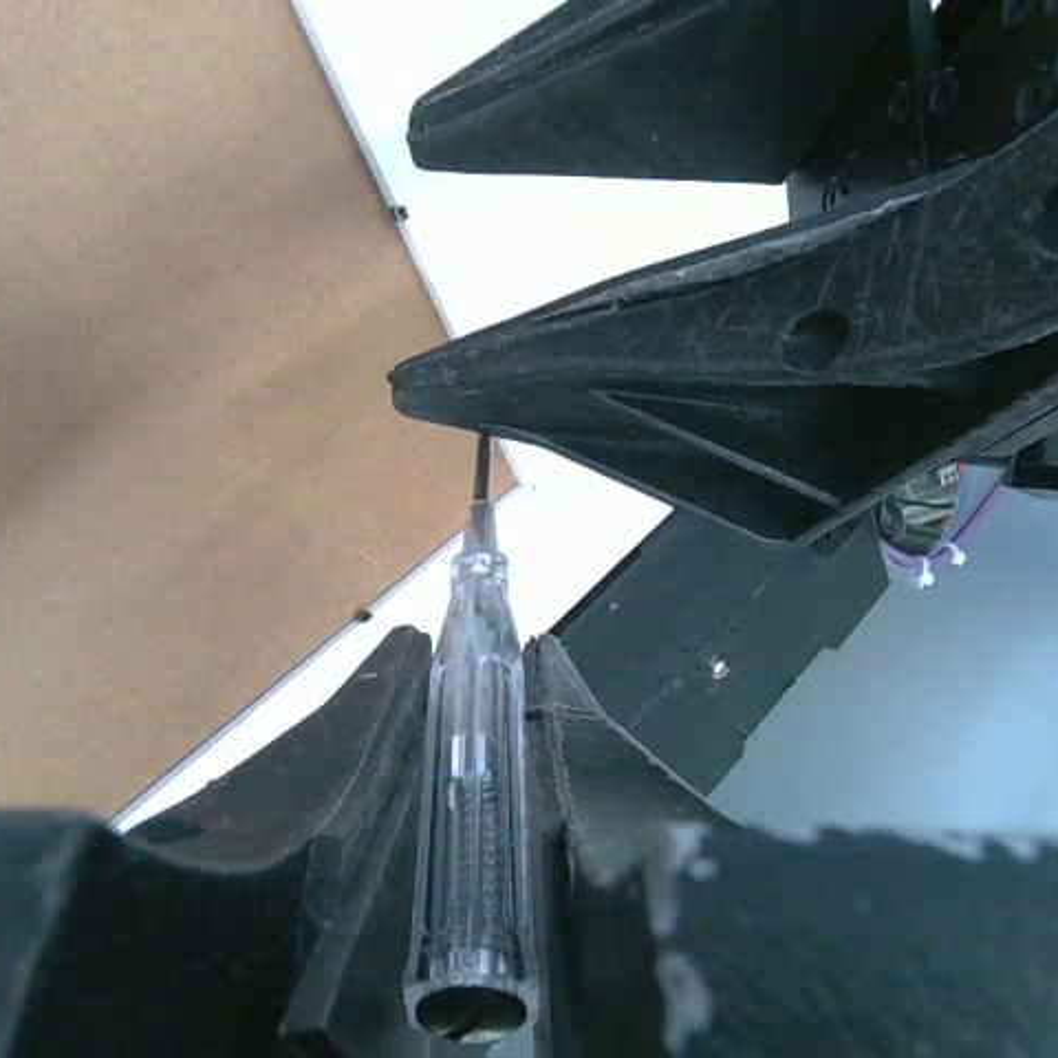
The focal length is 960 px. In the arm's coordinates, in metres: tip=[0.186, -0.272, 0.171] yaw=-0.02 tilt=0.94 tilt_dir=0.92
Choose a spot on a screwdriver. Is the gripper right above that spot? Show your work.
Screwdriver: at (468, 981)
Spot straight below the gripper: (166, 528)
Gap right in the image ≈ -0.041 m (as if seen from straight overhead; perspective puts the point's pixel right of the landing spot)
Gap up in the image ≈ -0.011 m
Image right, in the arm's axes = (cos(yaw), sin(yaw)) = (cos(-0.02), sin(-0.02)) = (1.000, -0.020)
Image up, in the arm's axes = (-sin(yaw), cos(yaw)) = (0.020, 1.000)
Move = gap right × image right + gap up × image up = -0.041 × (1.000, -0.020) + (-0.011) × (0.020, 1.000) = (-0.041, -0.010) m
Target = tip + move = (0.186, -0.272) + (-0.041, -0.010) = (0.145, -0.282) m
Length of the move = √((-0.041)² + (-0.010)²) = 0.042 m
Lined up (within 0.02 m)? 0.042 ≥ 0.02, so no
